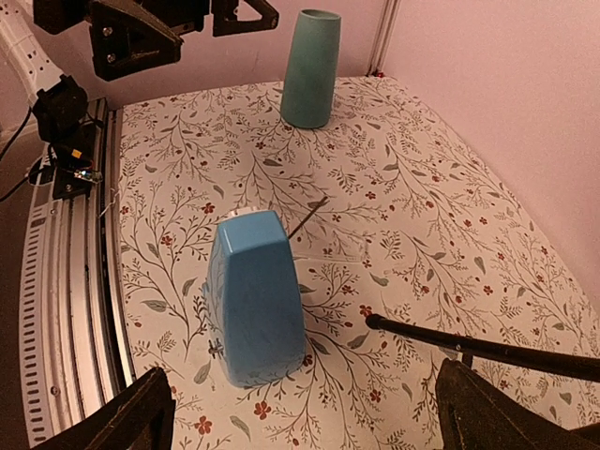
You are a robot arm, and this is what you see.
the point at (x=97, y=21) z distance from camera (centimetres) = 15.4
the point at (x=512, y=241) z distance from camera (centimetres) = 47.9
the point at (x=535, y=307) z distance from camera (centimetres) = 39.8
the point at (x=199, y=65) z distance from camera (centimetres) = 66.8
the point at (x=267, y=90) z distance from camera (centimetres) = 67.3
